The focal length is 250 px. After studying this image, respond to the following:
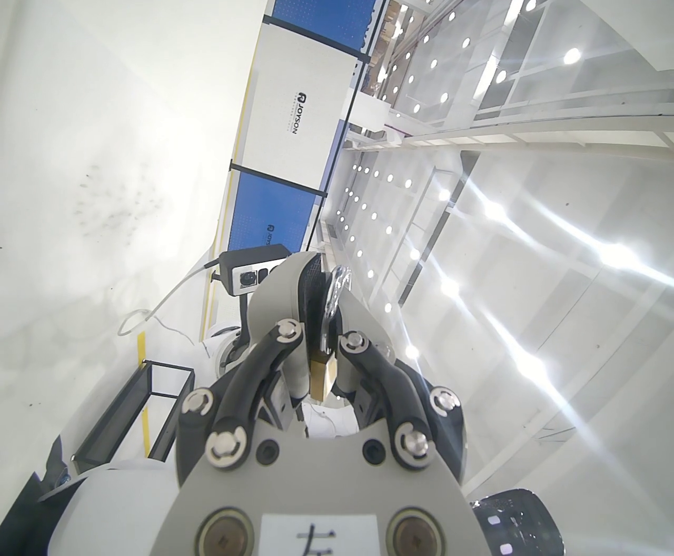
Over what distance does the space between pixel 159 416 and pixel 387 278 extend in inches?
315.96

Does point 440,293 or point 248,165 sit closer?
point 248,165

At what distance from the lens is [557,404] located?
5.007 metres

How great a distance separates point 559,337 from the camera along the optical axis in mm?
5174

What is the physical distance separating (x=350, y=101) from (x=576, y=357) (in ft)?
21.127

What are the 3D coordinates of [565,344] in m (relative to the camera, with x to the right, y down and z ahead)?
(5.051, 1.423, 5.067)

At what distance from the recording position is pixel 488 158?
6765 millimetres

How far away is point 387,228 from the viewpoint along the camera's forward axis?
1004.0cm

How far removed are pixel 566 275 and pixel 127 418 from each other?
24.645 feet

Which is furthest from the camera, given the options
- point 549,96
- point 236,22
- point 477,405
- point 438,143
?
point 438,143

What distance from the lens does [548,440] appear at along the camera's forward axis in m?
5.199

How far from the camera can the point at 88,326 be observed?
0.245 meters

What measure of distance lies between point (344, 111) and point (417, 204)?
21.645ft

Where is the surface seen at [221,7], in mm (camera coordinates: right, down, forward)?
(-137, -347, 294)

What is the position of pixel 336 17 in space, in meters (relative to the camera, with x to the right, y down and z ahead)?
(0.075, -2.503, 2.263)

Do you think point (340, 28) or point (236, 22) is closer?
point (236, 22)

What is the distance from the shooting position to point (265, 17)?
2.232 m

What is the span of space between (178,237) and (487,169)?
8397 mm

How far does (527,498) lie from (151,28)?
986 mm

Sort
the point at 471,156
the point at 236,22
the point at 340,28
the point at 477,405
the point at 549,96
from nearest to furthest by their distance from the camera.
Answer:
the point at 236,22
the point at 340,28
the point at 549,96
the point at 477,405
the point at 471,156

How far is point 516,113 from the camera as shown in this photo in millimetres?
5644

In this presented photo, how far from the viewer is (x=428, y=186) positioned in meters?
8.271

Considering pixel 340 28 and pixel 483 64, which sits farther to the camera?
pixel 483 64
